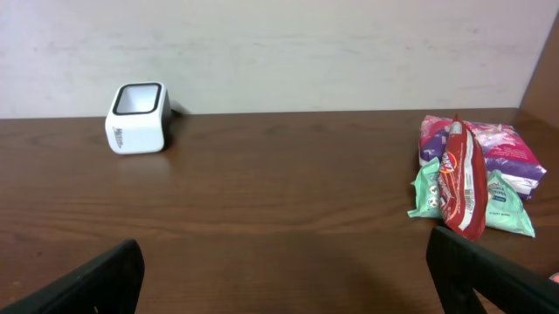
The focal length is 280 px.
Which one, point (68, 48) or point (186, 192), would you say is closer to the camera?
point (186, 192)

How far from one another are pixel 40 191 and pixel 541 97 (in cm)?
87.1

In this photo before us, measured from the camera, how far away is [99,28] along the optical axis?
20.10 inches

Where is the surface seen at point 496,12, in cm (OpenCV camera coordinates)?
(39.0, -25.5, 49.9)

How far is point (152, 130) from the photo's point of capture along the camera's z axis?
44.7cm

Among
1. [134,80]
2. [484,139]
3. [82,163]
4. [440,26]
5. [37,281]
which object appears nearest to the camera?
[37,281]

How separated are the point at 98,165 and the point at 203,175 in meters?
0.17

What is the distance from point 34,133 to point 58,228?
324 millimetres

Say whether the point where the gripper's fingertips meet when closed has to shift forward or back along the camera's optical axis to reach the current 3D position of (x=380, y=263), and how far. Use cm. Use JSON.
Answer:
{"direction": "forward", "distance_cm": 18.9}

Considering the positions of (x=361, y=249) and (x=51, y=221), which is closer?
(x=361, y=249)

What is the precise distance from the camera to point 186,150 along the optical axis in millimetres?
479

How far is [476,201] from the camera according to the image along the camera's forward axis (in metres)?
0.29

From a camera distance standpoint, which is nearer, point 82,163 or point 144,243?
point 144,243

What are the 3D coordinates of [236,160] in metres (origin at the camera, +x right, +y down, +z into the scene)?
(-0.064, 0.008, 0.449)

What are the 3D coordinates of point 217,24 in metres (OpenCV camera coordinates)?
(-0.108, -0.236, 0.509)

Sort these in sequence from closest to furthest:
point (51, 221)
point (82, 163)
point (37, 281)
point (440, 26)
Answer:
point (37, 281) → point (51, 221) → point (82, 163) → point (440, 26)

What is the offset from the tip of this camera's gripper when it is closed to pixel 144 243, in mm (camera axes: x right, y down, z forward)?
(-144, 61, 213)

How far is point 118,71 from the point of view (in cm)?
55.3

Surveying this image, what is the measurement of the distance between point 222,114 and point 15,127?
40.7cm

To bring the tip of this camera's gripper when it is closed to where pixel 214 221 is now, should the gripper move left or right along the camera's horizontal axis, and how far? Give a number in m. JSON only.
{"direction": "left", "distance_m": 0.074}

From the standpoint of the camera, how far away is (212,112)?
60.1 centimetres

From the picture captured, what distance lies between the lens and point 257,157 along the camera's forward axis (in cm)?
45.9

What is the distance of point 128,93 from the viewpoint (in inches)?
18.92

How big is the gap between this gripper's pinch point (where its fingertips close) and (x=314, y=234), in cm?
23.4

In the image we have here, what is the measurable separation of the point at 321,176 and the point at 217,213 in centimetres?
15.7

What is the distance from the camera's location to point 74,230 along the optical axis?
12.77 inches

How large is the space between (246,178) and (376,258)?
0.20 m
